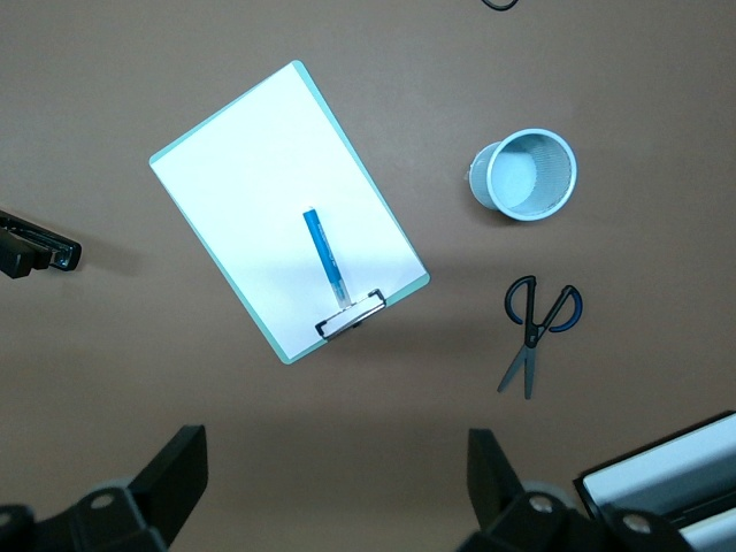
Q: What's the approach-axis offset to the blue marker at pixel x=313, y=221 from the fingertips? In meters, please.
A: Looks like 0.387 m.
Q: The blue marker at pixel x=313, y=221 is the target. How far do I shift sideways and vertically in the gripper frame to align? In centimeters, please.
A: You'd move 5.5 cm to the left and 8.4 cm up.
